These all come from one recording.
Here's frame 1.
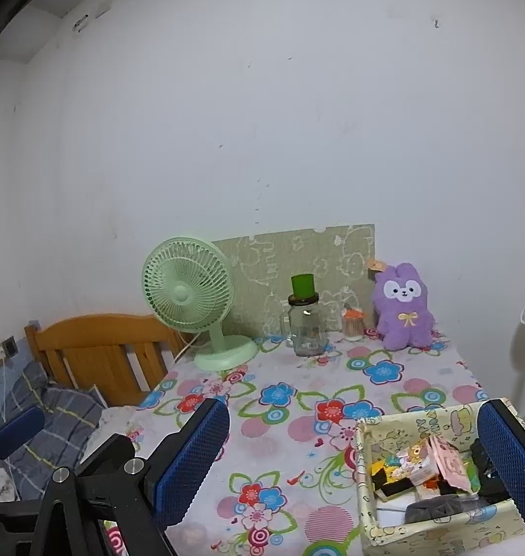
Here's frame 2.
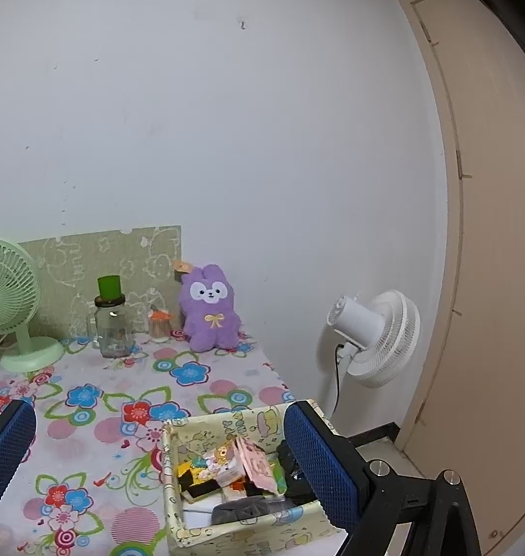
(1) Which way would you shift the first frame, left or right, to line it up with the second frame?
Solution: left
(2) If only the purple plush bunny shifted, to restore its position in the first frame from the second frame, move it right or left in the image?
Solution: right
